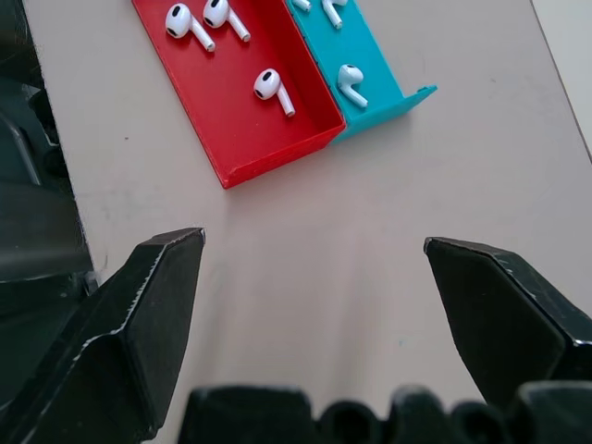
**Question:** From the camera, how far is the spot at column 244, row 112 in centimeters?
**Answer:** 22

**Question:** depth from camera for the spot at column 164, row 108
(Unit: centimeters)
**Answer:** 21

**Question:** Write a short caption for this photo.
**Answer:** A gripper's view of a pale tabletop with small items sorted into open containers.

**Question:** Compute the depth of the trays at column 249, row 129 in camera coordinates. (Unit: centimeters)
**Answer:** 22

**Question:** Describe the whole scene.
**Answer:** A red tray and a teal tray sit side by side on a pale, lightly marked surface, with white earbuds in both. Black gripper fingers reach in from the left and right, and more dark parts show along the bottom edge. The middle of the surface is empty.

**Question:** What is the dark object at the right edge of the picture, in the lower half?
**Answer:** It is a black finger of the gripper.

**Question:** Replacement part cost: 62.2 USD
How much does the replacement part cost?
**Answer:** The replacement part costs 62.2 USD.

